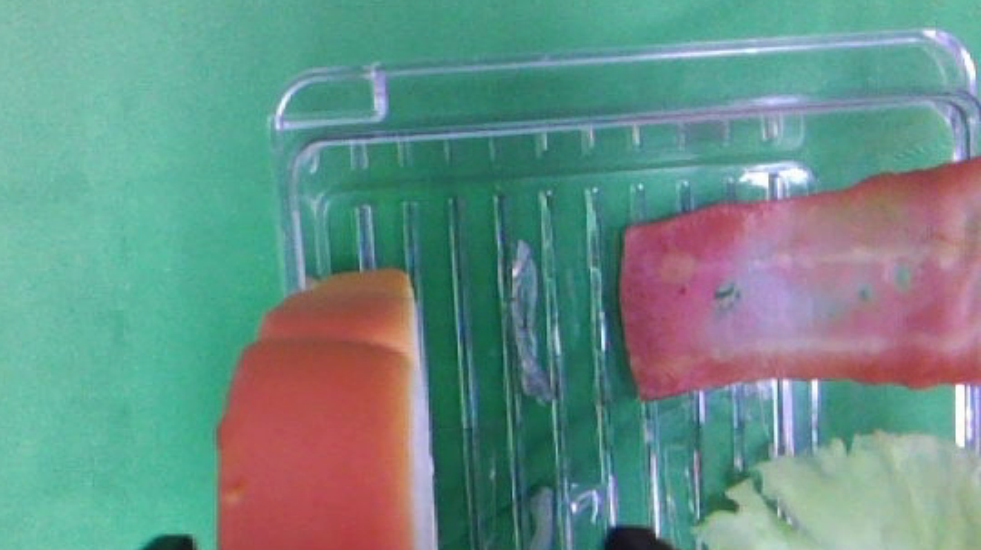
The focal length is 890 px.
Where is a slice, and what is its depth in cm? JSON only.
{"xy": [854, 282], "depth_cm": 20.2}
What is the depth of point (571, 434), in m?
0.220
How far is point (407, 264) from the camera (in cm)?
21.3
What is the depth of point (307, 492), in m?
0.091
